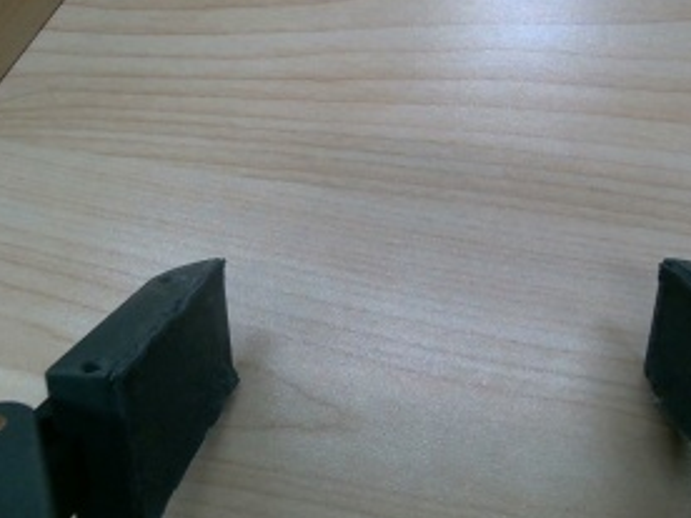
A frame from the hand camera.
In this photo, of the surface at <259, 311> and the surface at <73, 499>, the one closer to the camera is the surface at <73, 499>.
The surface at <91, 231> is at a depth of 4.9 inches.
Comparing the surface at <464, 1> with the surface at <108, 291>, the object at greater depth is the surface at <464, 1>.
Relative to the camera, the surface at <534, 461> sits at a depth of 3.7 inches.
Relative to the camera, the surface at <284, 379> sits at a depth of 4.1 inches.
